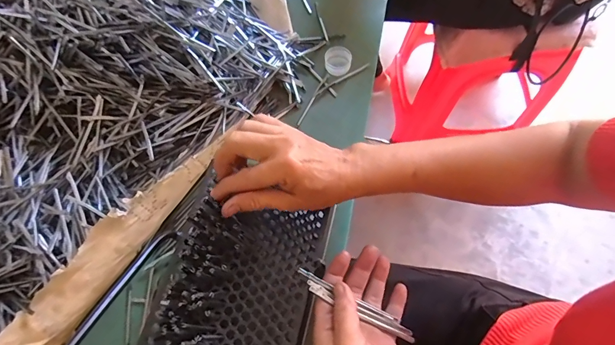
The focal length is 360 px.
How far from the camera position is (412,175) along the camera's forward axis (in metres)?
0.331

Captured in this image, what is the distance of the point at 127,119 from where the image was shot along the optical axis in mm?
475

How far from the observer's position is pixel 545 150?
1.105ft

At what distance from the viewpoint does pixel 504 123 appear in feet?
4.039

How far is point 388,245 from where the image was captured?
39.48 inches

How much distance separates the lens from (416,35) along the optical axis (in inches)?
47.00

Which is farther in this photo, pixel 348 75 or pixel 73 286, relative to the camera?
pixel 348 75

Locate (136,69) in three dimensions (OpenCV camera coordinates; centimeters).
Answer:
(-22.2, -13.4, 46.5)

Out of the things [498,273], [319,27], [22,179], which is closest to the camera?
[22,179]

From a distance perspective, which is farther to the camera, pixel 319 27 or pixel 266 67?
pixel 319 27

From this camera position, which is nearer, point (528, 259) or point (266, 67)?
point (266, 67)

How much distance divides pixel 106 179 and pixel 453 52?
28.23 inches

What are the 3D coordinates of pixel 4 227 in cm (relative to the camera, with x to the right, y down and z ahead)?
(-35.2, 6.4, 41.5)

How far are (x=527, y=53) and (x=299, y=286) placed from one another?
752 millimetres

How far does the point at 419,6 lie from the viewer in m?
0.733

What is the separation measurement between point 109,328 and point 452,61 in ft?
2.620

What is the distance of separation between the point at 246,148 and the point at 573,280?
3.665ft

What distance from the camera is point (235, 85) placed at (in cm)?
51.1

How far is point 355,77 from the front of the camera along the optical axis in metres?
0.538

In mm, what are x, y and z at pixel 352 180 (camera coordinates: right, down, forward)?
(41, 7, 324)

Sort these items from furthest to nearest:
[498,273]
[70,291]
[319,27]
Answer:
[498,273] → [319,27] → [70,291]

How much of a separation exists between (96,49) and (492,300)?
1.925ft

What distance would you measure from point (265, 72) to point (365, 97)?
156 mm
